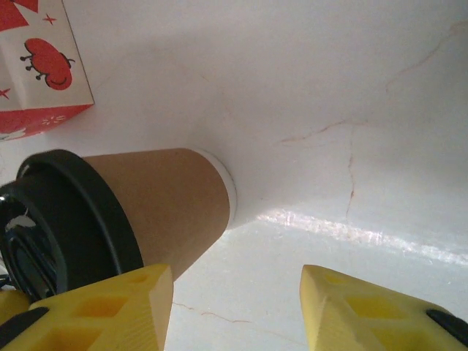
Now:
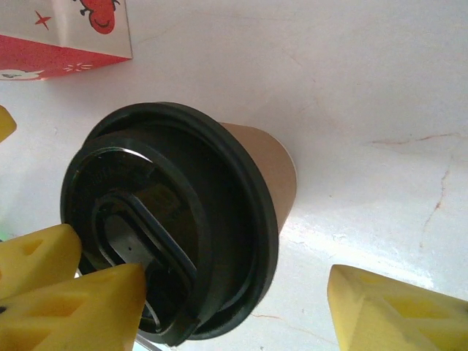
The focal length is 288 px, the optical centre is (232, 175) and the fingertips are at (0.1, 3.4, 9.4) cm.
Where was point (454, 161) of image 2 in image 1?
[354, 147]
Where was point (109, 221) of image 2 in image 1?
[19, 252]
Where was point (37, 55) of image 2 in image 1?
[4, 121]
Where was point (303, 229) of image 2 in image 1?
[248, 235]
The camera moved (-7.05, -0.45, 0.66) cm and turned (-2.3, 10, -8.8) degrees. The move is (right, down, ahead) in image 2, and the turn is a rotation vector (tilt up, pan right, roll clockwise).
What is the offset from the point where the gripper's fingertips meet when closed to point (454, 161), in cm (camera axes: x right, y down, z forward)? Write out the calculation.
Match in image 1: (354, 147)
Lens distortion: small
With the camera's turn undone = (354, 147) rotated by (2.3, -10, 8.8) degrees = (302, 152)
Disparity in x = 302 − 454 = -152 px
Pixels from centre = 302 − 232 = 70 px
Depth = (focal length × move right − pixels from centre × move ahead) ÷ disparity = (288 × (-7.05) − 70 × 0.66) ÷ (-152) = (-2030.4 − 46.2) ÷ (-152) = -2076.6 ÷ (-152) = 13.7 cm
Right of the camera = (x − centre x) × depth ÷ focal length = (454 − 232) × 13.7 ÷ 288 = 10.6 cm
Down from the camera = (y − centre y) × depth ÷ focal length = (161 − 175) × 13.7 ÷ 288 = -0.7 cm
From the fingertips = (right, down, depth) − fingertips = (10.6, -0.7, 13.7) − (0.1, 3.4, 9.4) = (10.5, -4.1, 4.3) cm
Between the fingers? no
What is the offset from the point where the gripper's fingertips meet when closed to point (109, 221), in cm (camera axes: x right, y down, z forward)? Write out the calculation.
Match in image 1: (19, 252)
Lens distortion: small
With the camera's turn undone = (19, 252) rotated by (2.3, -10, 8.8) degrees = (-79, 209)
Disparity in x = -79 − 109 = -188 px
Pixels from centre = -79 − 232 = -311 px
Depth = (focal length × move right − pixels from centre × move ahead) ÷ disparity = (288 × (-7.05) − (-311) × 0.66) ÷ (-188) = (-2030.4 − (-205.26)) ÷ (-188) = -1825.14 ÷ (-188) = 9.7 cm
Right of the camera = (x − centre x) × depth ÷ focal length = (109 − 232) × 9.7 ÷ 288 = -4.1 cm
Down from the camera = (y − centre y) × depth ÷ focal length = (221 − 175) × 9.7 ÷ 288 = 1.5 cm
From the fingertips = (right, down, depth) − fingertips = (-4.1, 1.5, 9.7) − (0.1, 3.4, 9.4) = (-4.2, -1.9, 0.3) cm
Between the fingers? maybe
